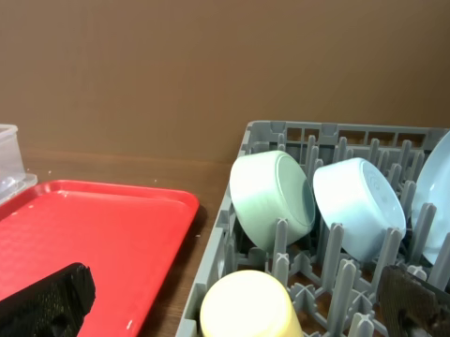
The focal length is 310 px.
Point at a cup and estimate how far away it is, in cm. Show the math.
Location: (247, 310)
Edge pixels: (202, 303), (292, 303)
Span in the image = 292 − 202 = 90 px
Real span ≈ 5.6 cm
Depth = focal length × real span ÷ span in the image = 310 × 5.6 ÷ 90 = 19.3 cm
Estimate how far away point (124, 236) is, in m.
0.418
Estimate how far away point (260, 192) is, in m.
0.305
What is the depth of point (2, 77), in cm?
65.3
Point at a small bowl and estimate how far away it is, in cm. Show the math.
Location: (356, 197)
Edge pixels: (331, 164), (382, 241)
Span in the image = √((382 − 331)² + (241 − 164)²) = 92 px
Real span ≈ 9.4 cm
Depth = focal length × real span ÷ span in the image = 310 × 9.4 ÷ 92 = 31.7 cm
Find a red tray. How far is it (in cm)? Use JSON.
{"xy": [107, 226], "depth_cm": 43.8}
